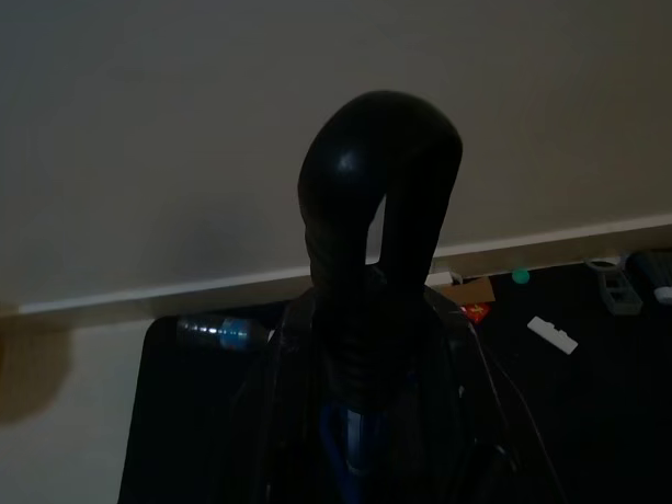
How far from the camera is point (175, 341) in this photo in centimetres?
79.7

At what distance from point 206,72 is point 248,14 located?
0.073 metres

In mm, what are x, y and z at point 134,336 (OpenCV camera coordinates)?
(-371, 157, 821)

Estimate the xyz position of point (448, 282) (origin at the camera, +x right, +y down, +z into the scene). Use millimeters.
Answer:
(193, 52, 761)

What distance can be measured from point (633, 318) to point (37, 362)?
3.426ft

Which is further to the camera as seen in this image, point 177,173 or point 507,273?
point 507,273

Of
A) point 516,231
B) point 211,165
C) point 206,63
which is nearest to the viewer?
point 206,63

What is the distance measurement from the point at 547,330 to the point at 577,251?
0.147 metres

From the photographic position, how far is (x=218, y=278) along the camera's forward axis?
0.748 metres

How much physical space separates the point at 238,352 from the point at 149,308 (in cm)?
18.4

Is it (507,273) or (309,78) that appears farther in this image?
(507,273)

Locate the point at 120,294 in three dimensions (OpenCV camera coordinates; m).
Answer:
(-0.371, 0.073, 0.765)

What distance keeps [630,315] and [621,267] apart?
0.084m

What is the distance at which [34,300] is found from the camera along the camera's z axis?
0.770 m

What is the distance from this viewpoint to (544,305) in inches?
29.12

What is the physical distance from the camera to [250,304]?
80.6 centimetres

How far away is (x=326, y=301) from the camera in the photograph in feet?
0.270

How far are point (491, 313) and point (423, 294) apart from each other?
0.705 metres

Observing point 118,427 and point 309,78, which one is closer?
point 309,78

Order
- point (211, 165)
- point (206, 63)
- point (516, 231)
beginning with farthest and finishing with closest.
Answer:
point (516, 231), point (211, 165), point (206, 63)

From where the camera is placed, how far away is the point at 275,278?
745 mm

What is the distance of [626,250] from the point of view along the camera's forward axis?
29.76 inches

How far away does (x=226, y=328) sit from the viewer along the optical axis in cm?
74.6
